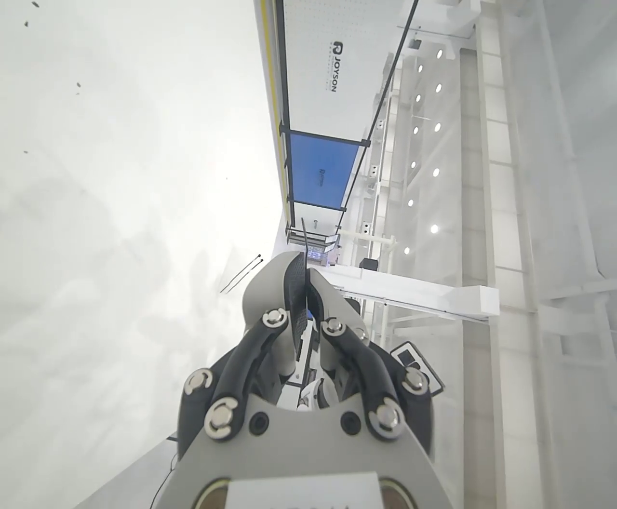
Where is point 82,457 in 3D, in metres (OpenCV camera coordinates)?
(-0.181, 0.152, 0.166)

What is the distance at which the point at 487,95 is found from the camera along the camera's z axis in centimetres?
381.0

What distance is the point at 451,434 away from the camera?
3146mm

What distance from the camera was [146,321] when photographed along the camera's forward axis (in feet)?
0.720

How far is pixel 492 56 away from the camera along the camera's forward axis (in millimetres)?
3849

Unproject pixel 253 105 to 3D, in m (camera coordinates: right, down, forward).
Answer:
(-0.087, -0.272, 0.359)

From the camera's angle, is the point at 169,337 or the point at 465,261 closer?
the point at 169,337

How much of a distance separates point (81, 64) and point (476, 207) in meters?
5.202

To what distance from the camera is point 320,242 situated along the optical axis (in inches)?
166.05

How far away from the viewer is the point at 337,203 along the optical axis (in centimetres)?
330.6

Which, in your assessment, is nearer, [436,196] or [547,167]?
[547,167]

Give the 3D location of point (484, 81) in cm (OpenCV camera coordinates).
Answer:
(324.5, -344.5, 384.8)

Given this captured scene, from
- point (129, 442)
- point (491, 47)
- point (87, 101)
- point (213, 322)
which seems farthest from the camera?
point (491, 47)

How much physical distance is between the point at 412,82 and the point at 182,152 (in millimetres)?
8005

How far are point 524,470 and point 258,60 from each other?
4129 mm

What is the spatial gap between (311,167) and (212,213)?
278.2 cm

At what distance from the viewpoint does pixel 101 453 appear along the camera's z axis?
0.186 metres

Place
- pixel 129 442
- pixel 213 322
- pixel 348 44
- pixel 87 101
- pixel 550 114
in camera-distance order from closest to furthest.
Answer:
pixel 87 101 → pixel 129 442 → pixel 213 322 → pixel 348 44 → pixel 550 114

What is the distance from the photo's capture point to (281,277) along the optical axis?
0.342 ft

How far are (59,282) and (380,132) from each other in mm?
7216

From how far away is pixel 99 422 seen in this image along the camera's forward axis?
18.0 cm

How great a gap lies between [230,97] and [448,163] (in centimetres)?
567.7

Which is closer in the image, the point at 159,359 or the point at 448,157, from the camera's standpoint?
the point at 159,359
